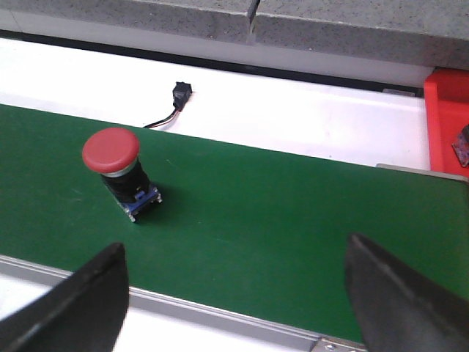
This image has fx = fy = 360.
To help a person at the camera spot the red button located at (111, 149), should I tell them it's right or left of the black plug? Return JSON. Answer: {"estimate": "left"}
Considering only the red button located at (111, 149) and the black plug, is the red button located at (111, 149) in the foreground or the background? Return JSON. Answer: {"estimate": "the foreground"}
Which direction, left or right, is a sideways-moving arm going if it passes over the black plug before the red button located at (111, 149)? Return JSON. Answer: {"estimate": "left"}
If a point cloud filter discards everything nearer than a cutoff distance, which of the red button located at (111, 149) or the black plug could survive while the other is cut? Return JSON. Answer: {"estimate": "the black plug"}
Where, right or left, would the red tray located at (447, 87) be in a top-bottom flipped copy of the picture? Return JSON. Answer: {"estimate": "right"}
